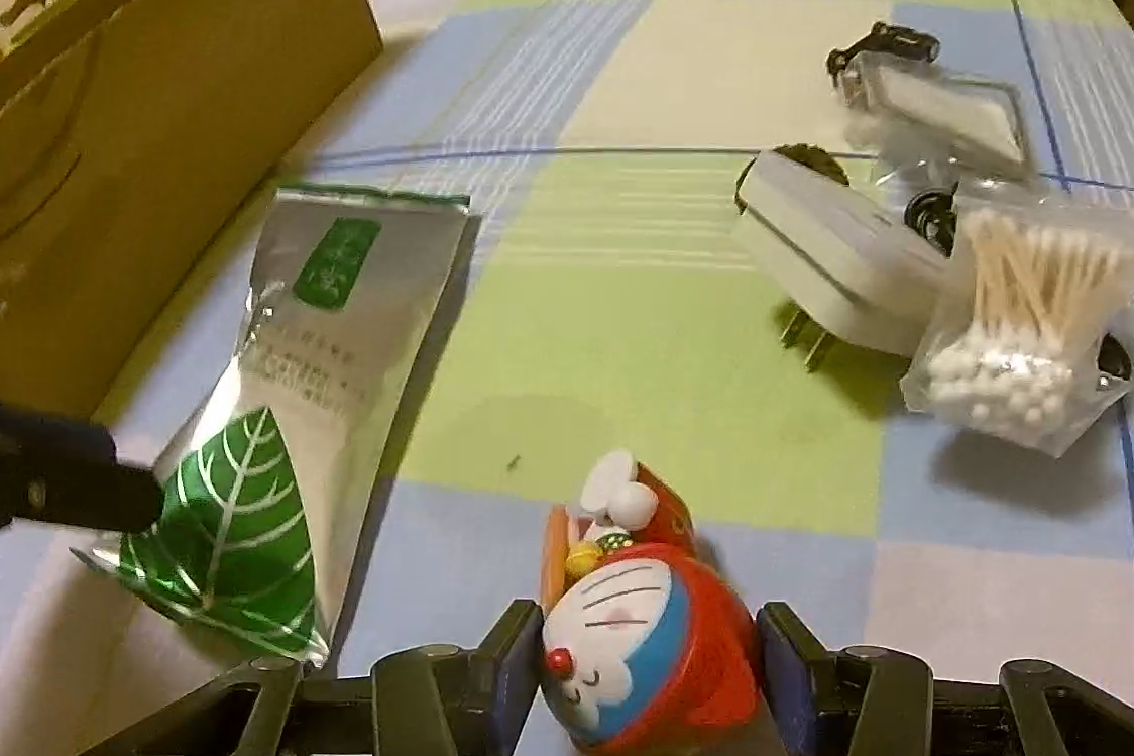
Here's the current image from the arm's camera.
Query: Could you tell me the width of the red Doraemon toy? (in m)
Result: ~0.032 m
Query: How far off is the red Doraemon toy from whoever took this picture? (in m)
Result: ~0.110 m
